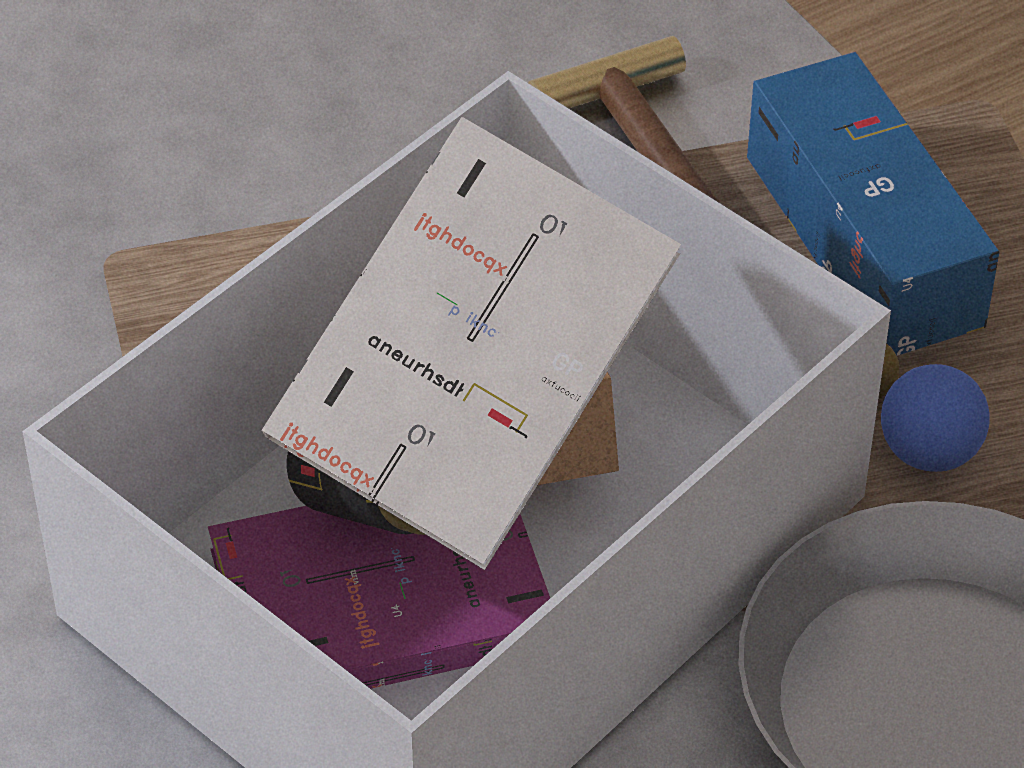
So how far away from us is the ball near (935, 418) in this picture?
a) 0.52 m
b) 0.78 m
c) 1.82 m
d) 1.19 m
c) 1.82 m
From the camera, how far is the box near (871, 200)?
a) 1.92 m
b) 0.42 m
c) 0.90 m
a) 1.92 m
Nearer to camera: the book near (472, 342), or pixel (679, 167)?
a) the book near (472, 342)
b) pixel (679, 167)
a) the book near (472, 342)
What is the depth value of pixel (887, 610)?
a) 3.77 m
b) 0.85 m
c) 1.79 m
c) 1.79 m
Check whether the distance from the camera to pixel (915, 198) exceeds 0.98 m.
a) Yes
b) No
a) Yes
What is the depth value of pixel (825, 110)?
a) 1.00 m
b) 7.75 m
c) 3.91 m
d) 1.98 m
d) 1.98 m
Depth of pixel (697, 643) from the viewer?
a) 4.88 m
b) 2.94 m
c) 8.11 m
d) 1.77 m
d) 1.77 m
